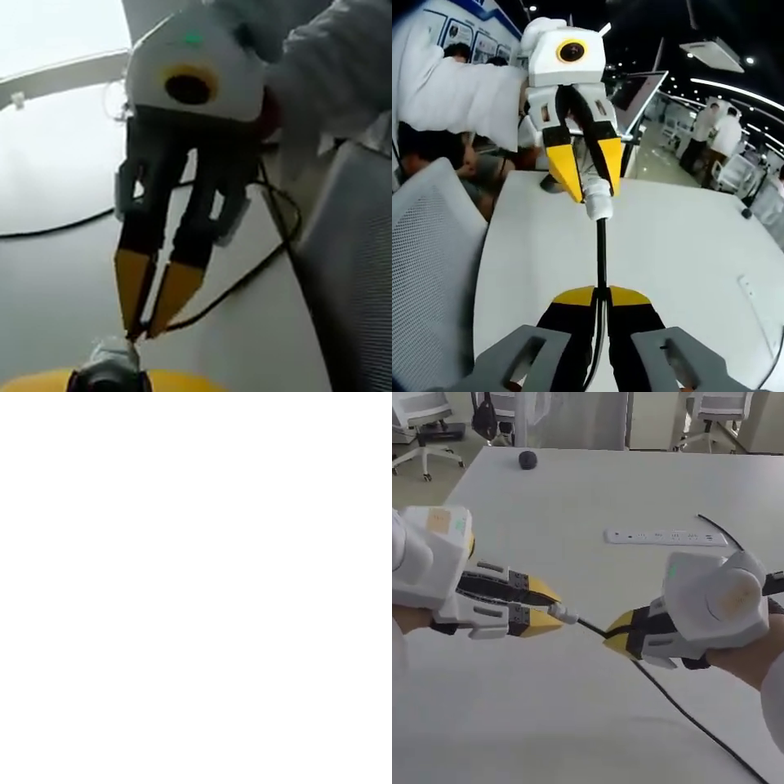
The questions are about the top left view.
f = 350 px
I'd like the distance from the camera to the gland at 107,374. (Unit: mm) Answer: Somewhere near 104 mm.
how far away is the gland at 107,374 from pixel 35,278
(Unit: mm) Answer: About 399 mm, straight-line.
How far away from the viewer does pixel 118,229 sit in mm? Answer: Around 546 mm.
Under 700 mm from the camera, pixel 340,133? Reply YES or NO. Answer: YES.
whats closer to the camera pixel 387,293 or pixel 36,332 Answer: Pixel 387,293 is closer.
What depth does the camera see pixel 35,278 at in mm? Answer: 445 mm, roughly.
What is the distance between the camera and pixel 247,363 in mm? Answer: The camera is 313 mm from pixel 247,363.
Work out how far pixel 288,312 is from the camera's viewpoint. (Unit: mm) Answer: 366 mm from the camera.
